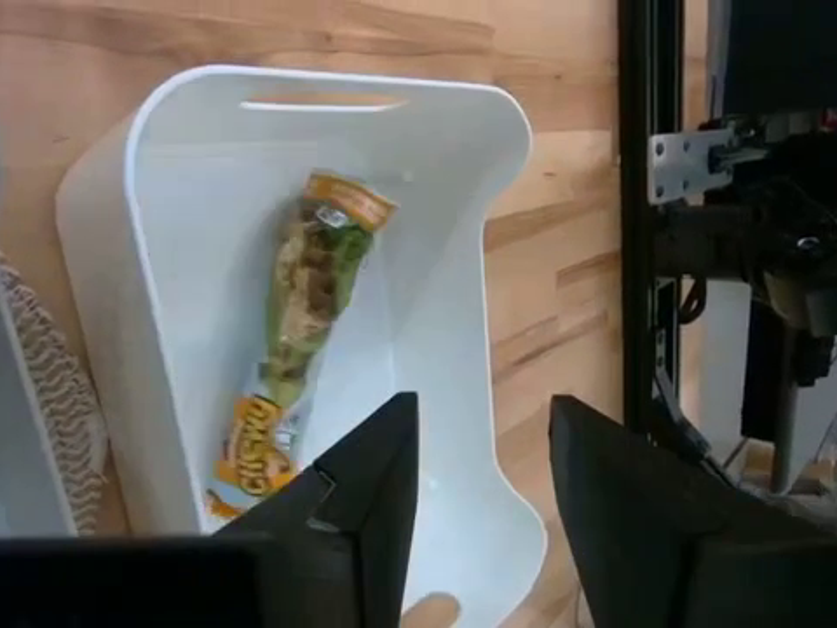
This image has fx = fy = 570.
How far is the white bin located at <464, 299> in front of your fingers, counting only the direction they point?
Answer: 12.4 centimeters forward.
